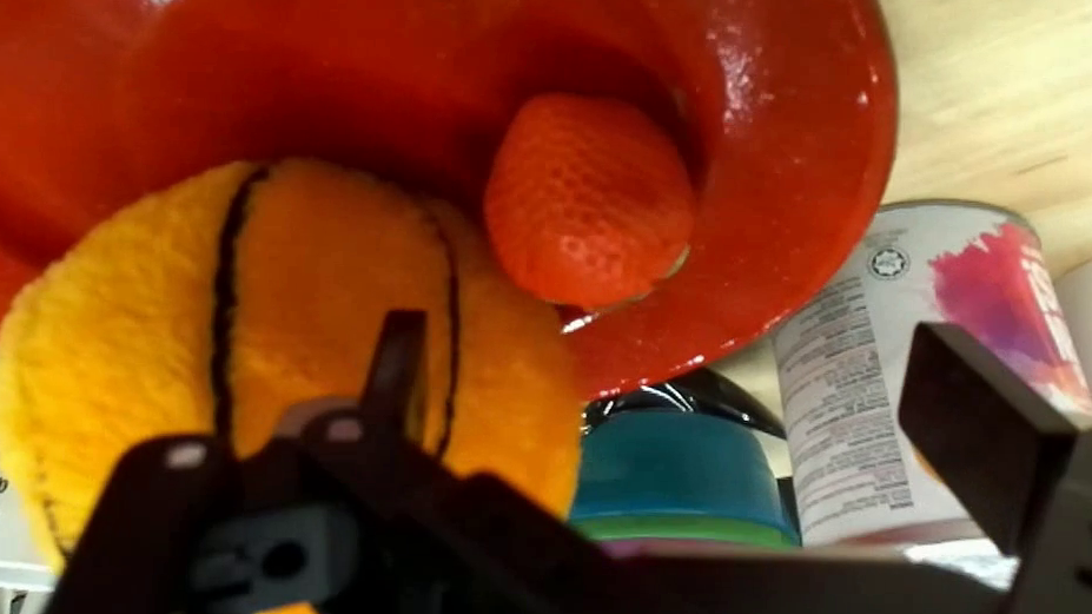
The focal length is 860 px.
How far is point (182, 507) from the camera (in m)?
0.095
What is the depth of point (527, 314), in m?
0.190
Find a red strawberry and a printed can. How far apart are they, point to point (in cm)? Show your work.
Red strawberry: pixel (590, 202), depth ≈ 16.0 cm
Printed can: pixel (874, 385), depth ≈ 20.2 cm
Gap across the image ≈ 8.1 cm
Depth gap = 20.2 − 16.0 = 4.2 cm
Distance = √(gap across the image² + depth gap²) = √(8.1² + 4.2²) = 9.1 cm
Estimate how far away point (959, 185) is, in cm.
20.5
